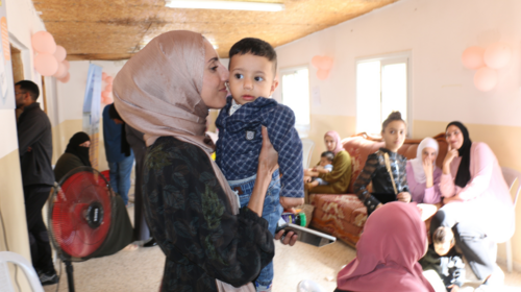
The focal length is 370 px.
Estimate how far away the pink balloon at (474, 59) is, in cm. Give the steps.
Edges: (472, 45), (472, 69)
Real size parallel to the image plane: about 21.0 cm
Size in the image = 69 - 45 = 24 px
Distance = focal length * real size / size in the image = 370 * 21.0 / 24 = 323.8 cm
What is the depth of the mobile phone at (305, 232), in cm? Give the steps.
Edges: (277, 222), (333, 242)
Real size parallel to the image plane: about 20.2 cm
Size in the image = sqrt((333 - 277)^2 + (242 - 222)^2) = 59 px
Distance = focal length * real size / size in the image = 370 * 20.2 / 59 = 126.7 cm
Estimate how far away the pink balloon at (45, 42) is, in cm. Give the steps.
Edges: (31, 44), (56, 44)
Real size parallel to the image plane: about 25.9 cm
Size in the image = 56 - 31 = 25 px
Distance = focal length * real size / size in the image = 370 * 25.9 / 25 = 383.3 cm
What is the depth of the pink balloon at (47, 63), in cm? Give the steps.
Edges: (33, 64), (58, 64)
Real size parallel to the image plane: about 26.4 cm
Size in the image = 58 - 33 = 25 px
Distance = focal length * real size / size in the image = 370 * 26.4 / 25 = 390.7 cm
